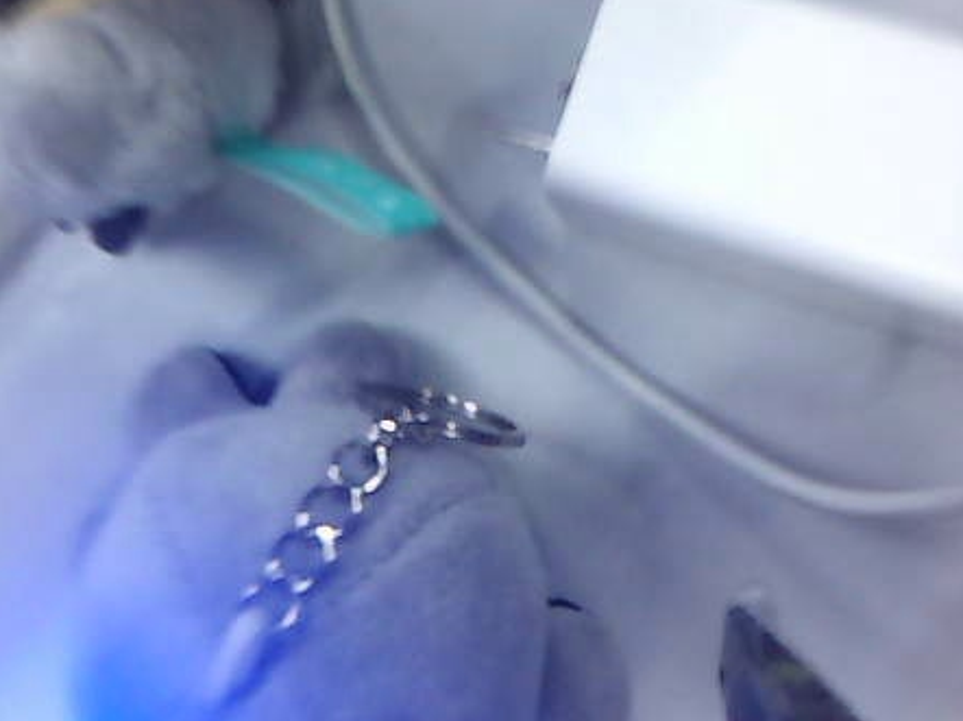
To point right at the octopus at [369, 630], I need to shift 0.3 cm to the right and 1.0 cm down.
The octopus at [369, 630] lies ahead of the gripper tips, along the gripper axis, by 0.6 cm.
